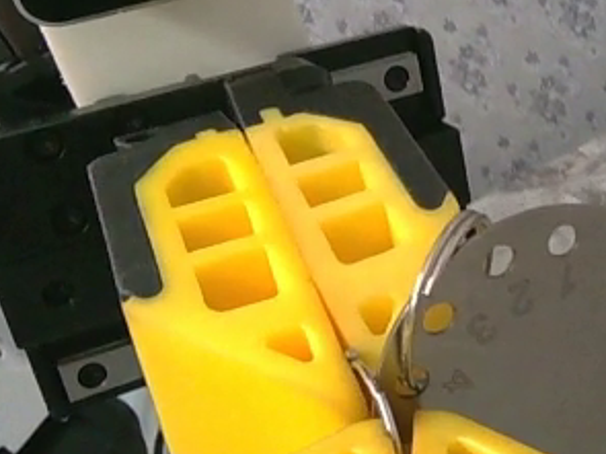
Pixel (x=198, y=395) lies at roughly 11 centimeters from the camera.
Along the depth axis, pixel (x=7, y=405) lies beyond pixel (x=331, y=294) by 35 centimeters.
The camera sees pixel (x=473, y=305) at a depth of 11 centimeters.
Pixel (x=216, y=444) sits 11 centimeters from the camera.
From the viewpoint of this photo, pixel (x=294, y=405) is 10 centimeters away.
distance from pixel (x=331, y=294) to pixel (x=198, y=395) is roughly 2 centimeters
